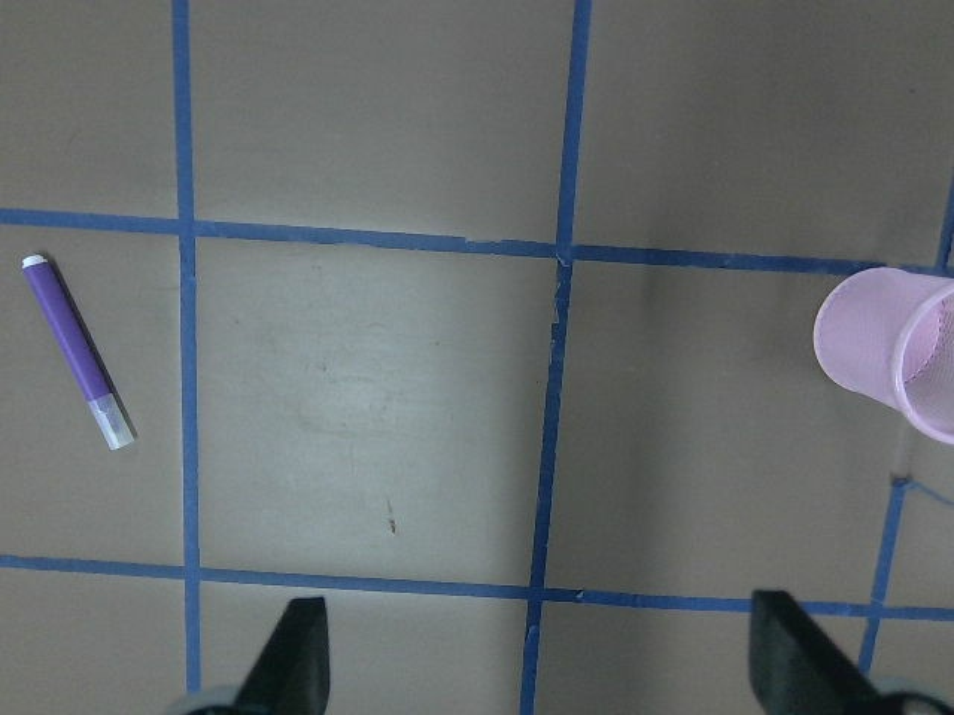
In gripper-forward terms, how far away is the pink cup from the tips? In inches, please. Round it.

8 inches

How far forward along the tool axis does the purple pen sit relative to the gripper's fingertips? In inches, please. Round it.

11 inches

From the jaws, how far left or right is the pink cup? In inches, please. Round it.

right 8 inches

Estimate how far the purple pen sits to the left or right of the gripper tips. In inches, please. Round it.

left 11 inches

